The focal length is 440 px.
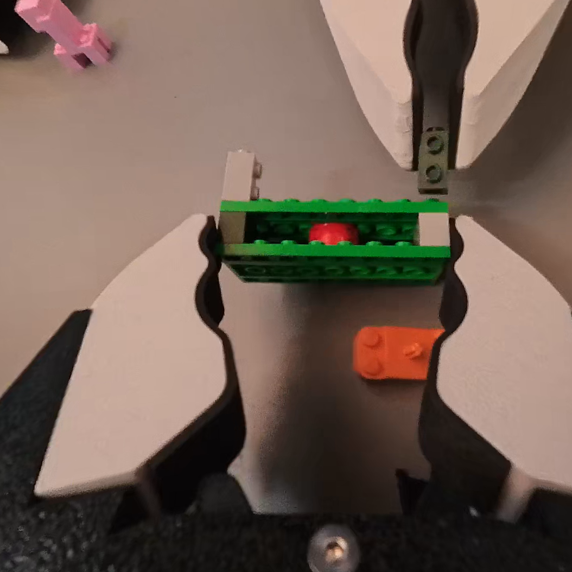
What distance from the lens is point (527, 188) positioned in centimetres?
14.2

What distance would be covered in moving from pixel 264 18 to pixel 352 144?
0.097 metres

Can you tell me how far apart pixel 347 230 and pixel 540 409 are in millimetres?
71

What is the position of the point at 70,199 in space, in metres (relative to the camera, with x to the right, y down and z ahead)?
(-0.102, -0.044, 0.220)

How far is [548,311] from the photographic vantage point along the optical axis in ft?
0.281

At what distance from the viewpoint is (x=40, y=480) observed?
2.61 inches

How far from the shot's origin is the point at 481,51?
0.319 ft

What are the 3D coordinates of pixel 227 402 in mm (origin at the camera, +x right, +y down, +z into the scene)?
(-9, 18, 74)

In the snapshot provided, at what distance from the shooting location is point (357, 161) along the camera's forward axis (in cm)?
17.0

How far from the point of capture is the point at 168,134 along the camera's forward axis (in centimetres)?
21.2

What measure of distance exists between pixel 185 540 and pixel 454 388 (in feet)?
0.148

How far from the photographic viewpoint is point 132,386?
78mm

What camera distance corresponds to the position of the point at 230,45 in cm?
21.7

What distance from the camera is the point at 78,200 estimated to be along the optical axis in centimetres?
21.7

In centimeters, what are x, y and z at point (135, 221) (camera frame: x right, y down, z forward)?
(-6.5, -3.1, 20.1)
